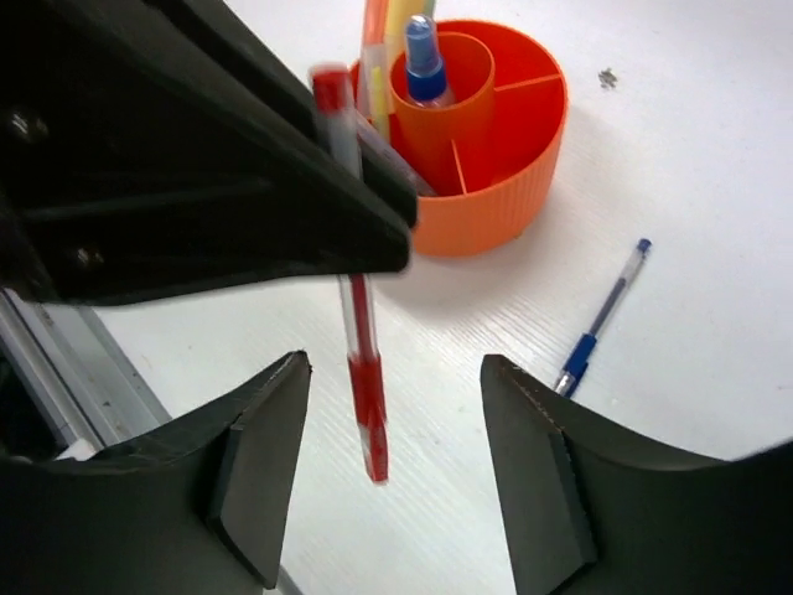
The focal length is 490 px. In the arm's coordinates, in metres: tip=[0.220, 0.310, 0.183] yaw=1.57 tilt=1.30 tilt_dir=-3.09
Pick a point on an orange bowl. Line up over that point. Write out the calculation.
Orange bowl: at (496, 187)
Where the gripper would land: (444, 448)
Gap right in the picture ≈ 0.043 m
Gap up in the picture ≈ 0.125 m
Picture right, in the arm's axes = (cos(yaw), sin(yaw)) = (cos(1.57), sin(1.57)) = (0.001, 1.000)
Picture up, in the arm's axes = (-sin(yaw), cos(yaw)) = (-1.000, 0.001)
Move = gap right × picture right + gap up × picture up = 0.043 × (0.001, 1.000) + 0.125 × (-1.000, 0.001) = (-0.125, 0.043) m
Goal = tip + move = (0.220, 0.310) + (-0.125, 0.043) = (0.095, 0.353) m
Length of the move = √((-0.125)² + 0.043²) = 0.132 m
Already lined up (within 0.02 m)? 0.132 ≥ 0.02, so no
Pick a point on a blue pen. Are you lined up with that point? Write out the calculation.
Blue pen: at (602, 317)
Where the gripper would land: (444, 448)
Gap right in the picture ≈ 0.109 m
Gap up in the picture ≈ 0.081 m
Picture right, in the arm's axes = (cos(yaw), sin(yaw)) = (cos(1.57), sin(1.57)) = (0.001, 1.000)
Picture up, in the arm's axes = (-sin(yaw), cos(yaw)) = (-1.000, 0.001)
Move = gap right × picture right + gap up × picture up = 0.109 × (0.001, 1.000) + 0.081 × (-1.000, 0.001) = (-0.081, 0.109) m
Goal = tip + move = (0.220, 0.310) + (-0.081, 0.109) = (0.139, 0.419) m
Length of the move = √((-0.081)² + 0.109²) = 0.136 m
Lined up (within 0.02 m)? 0.136 ≥ 0.02, so no
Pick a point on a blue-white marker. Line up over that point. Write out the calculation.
Blue-white marker: at (421, 56)
Where the gripper would land: (444, 448)
Gap right in the picture ≈ 0.009 m (measured in the arm's xy plane; from this camera angle, the point appears left of the landing spot)
Gap up in the picture ≈ 0.174 m
Picture right, in the arm's axes = (cos(yaw), sin(yaw)) = (cos(1.57), sin(1.57)) = (0.001, 1.000)
Picture up, in the arm's axes = (-sin(yaw), cos(yaw)) = (-1.000, 0.001)
Move = gap right × picture right + gap up × picture up = 0.009 × (0.001, 1.000) + 0.174 × (-1.000, 0.001) = (-0.174, 0.009) m
Goal = tip + move = (0.220, 0.310) + (-0.174, 0.009) = (0.046, 0.319) m
Length of the move = √((-0.174)² + 0.009²) = 0.174 m
Already lined up (within 0.02 m)? 0.174 ≥ 0.02, so no
